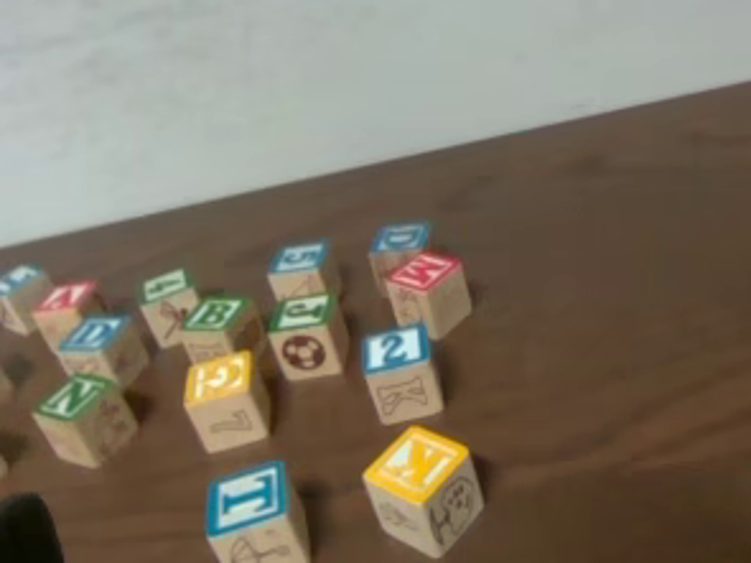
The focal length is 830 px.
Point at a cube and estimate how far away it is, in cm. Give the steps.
Pixel: (421, 480)
Edges: (386, 450), (464, 528)
Size in the image = √((464 − 386)² + (528 − 450)²) = 110 px
Real size ≈ 4.0 cm
Distance = focal length × real size / size in the image = 830 × 4.0 / 110 = 30.2 cm
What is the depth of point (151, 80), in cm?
58.0
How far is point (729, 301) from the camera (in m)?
0.394
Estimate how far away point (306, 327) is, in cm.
39.6
